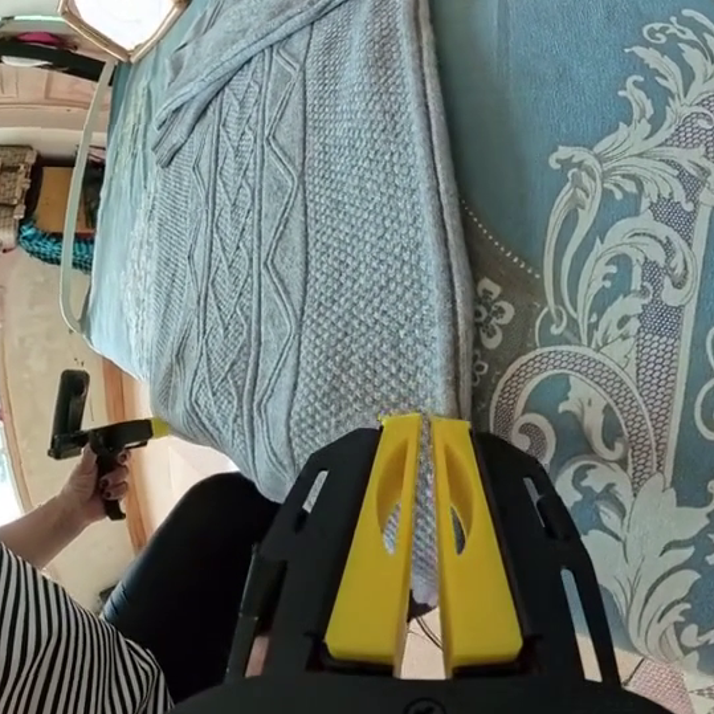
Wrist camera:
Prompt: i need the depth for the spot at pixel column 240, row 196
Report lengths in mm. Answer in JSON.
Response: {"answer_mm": 407}

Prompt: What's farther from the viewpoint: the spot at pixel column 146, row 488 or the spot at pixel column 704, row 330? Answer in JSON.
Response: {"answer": "spot at pixel column 146, row 488"}

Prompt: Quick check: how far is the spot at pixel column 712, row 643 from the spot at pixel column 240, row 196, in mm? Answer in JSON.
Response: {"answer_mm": 566}

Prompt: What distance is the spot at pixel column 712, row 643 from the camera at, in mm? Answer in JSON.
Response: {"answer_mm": 100}

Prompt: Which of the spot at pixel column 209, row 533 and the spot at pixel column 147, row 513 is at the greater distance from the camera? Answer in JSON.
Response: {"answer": "spot at pixel column 147, row 513"}

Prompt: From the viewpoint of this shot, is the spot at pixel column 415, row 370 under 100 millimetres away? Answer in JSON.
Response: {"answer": false}

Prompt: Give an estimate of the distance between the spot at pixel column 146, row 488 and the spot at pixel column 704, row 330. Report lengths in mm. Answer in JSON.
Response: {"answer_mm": 3948}

